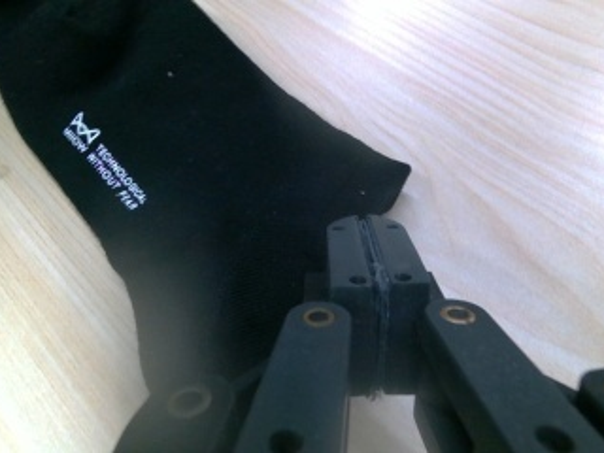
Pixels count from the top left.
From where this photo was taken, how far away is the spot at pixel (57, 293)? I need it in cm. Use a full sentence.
In camera coordinates, the spot at pixel (57, 293) has a depth of 13.9 cm.
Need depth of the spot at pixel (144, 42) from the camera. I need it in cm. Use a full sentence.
The camera sees the spot at pixel (144, 42) at a depth of 17.5 cm.
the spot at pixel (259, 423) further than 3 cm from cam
Yes.
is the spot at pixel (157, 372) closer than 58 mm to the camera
No.
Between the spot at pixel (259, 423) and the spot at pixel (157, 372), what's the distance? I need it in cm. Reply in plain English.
Straight-line distance, the spot at pixel (259, 423) to the spot at pixel (157, 372): 6.5 cm.
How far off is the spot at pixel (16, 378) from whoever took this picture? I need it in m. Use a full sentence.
In this image, the depth of the spot at pixel (16, 378) is roughly 0.128 m.
